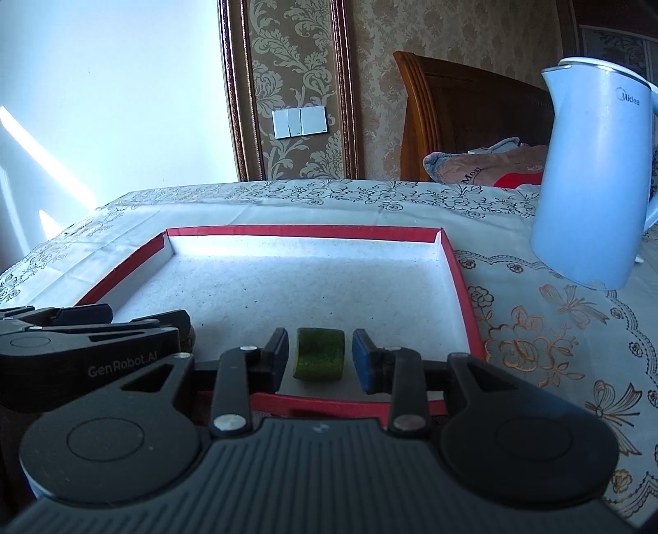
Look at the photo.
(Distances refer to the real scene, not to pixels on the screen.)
Tell me how far it is between point 128,264 and point 351,127. Answer: 88.6 centimetres
Tell me how far it is between point 500,325 and point 80,189. Answer: 107.3 centimetres
Tell me how far it is between point 418,119 and point 379,116. Answer: 15.0 centimetres
Depth estimate for point 354,278, please. Answer: 27.7 centimetres
How far from the camera would you say point 80,189 is? Answer: 73.1 centimetres
